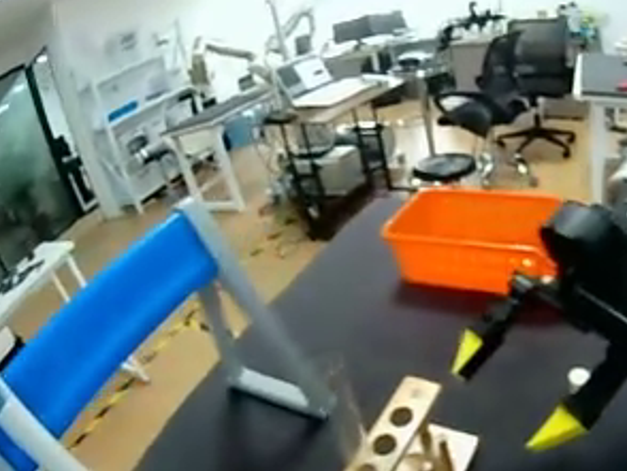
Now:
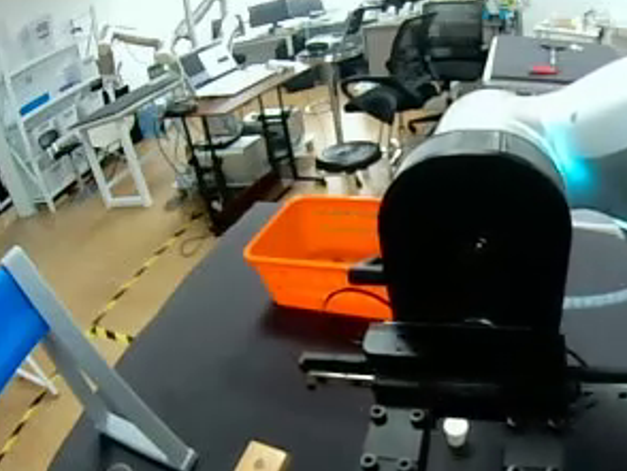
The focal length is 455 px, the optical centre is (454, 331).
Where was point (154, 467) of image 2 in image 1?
[288, 414]
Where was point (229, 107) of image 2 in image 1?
[326, 118]
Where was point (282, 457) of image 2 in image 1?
[436, 389]
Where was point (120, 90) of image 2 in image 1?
[208, 101]
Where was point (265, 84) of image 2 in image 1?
[361, 96]
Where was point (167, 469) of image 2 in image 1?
[302, 416]
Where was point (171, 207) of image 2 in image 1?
[265, 212]
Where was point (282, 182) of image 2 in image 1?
[376, 192]
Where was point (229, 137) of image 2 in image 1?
[323, 147]
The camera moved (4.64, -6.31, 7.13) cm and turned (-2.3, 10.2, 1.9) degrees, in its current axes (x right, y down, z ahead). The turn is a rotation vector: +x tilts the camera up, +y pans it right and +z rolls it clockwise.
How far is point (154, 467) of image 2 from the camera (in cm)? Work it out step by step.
Same point in image 1: (288, 414)
Lens distortion: too large to triangulate
Depth: about 39.8 cm
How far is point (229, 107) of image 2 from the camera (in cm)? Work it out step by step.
Same point in image 1: (326, 118)
Lens distortion: too large to triangulate
Depth: about 153.1 cm
